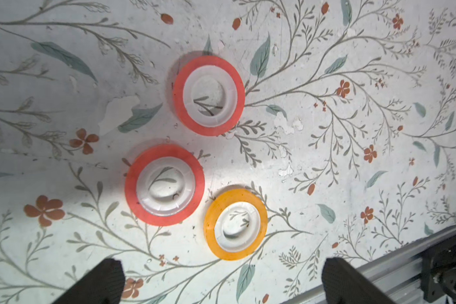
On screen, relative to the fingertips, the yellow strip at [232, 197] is higher.
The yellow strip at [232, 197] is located 8 cm from the end effector's fingertips.
